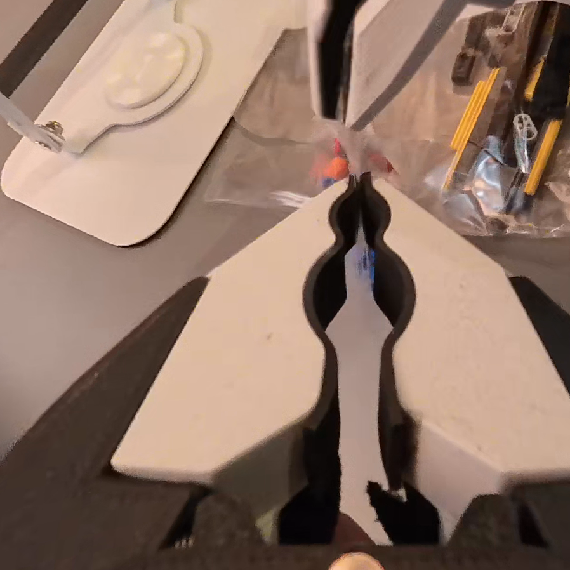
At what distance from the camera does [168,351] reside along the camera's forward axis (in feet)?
0.278

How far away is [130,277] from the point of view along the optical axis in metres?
0.301

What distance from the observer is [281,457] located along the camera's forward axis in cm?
7.1

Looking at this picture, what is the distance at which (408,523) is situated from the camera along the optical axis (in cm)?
19.2

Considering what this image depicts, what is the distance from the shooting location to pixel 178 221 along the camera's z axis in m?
0.300

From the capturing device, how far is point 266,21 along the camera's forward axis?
0.325 metres

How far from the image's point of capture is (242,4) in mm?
343

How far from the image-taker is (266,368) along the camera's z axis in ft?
0.263
